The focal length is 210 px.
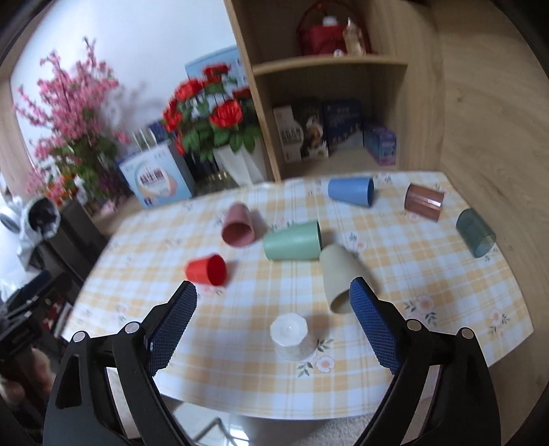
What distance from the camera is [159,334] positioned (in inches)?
2.77

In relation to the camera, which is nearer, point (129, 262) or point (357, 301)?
point (357, 301)

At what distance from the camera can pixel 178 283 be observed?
0.435 meters

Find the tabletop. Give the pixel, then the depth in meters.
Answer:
(429, 274), 0.306 meters

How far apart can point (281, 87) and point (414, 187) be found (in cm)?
63.5

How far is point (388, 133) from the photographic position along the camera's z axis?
0.590 m

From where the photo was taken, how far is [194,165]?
32.77 inches

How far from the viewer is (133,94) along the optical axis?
2.408 feet

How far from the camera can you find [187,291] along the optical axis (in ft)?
0.331

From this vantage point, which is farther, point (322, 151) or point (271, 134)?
point (322, 151)

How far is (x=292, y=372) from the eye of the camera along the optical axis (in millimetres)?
255

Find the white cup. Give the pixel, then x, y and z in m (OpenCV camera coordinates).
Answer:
(290, 338), at (0.024, 0.137, 0.238)

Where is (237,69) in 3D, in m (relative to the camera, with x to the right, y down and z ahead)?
(-0.126, -0.594, 0.622)

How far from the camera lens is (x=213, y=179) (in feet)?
2.825

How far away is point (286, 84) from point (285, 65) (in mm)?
367

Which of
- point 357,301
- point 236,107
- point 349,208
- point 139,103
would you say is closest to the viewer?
point 357,301

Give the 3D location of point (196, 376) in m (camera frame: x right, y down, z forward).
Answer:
(-0.122, 0.244, 0.271)

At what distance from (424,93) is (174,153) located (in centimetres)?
84.1

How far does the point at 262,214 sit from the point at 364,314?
0.470 meters
